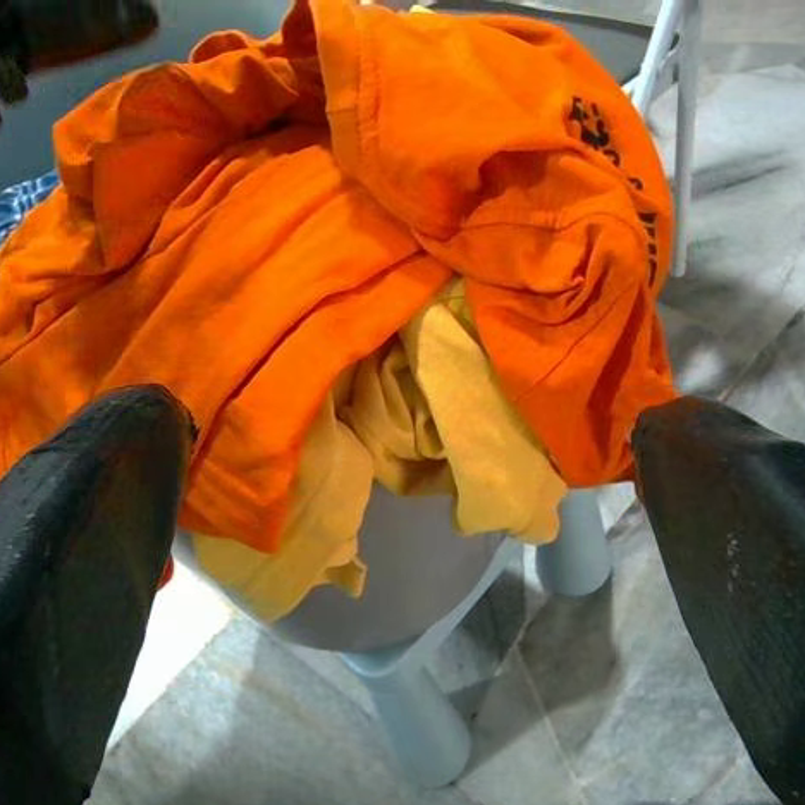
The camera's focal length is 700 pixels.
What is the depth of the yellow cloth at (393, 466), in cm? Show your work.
True size ~ 12.4 cm
Opposite edges: (204, 565), (511, 406)
Size in the image = sqrt((511 - 204)**2 + (565 - 406)**2) = 346 px
Depth = focal length * true size / size in the image = 700 * 12.4 / 346 = 25.1 cm
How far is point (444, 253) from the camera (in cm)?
25.1
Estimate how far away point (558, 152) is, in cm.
24.2
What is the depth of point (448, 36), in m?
0.278
